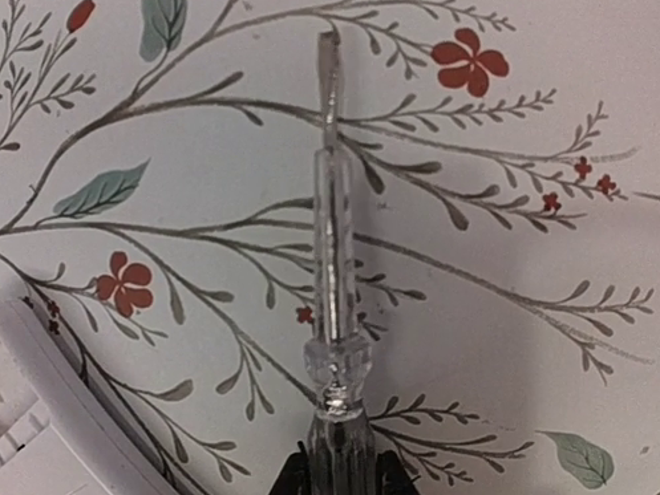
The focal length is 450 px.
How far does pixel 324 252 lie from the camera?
88 mm

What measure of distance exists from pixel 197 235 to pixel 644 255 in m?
0.096

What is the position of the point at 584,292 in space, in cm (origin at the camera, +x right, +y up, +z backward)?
(5.3, -1.0, -8.4)

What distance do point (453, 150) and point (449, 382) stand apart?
4.8 cm

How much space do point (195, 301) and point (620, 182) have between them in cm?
9.3

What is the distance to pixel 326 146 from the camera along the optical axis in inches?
3.39

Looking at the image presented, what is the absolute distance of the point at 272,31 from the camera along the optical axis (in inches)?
3.31

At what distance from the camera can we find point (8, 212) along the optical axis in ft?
0.323

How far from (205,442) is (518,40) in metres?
0.113

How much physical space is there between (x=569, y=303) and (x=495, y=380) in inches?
0.88

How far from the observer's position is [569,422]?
0.290 ft

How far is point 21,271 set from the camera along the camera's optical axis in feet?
0.329

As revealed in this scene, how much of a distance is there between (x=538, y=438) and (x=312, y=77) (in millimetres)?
92

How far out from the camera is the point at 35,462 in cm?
8.9

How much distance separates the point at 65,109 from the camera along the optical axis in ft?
0.302

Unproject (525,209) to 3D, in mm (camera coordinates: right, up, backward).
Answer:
(38, 7, -83)

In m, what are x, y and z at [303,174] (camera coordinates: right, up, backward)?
(-0.005, 0.014, -0.088)

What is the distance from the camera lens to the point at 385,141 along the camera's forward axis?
0.085 m
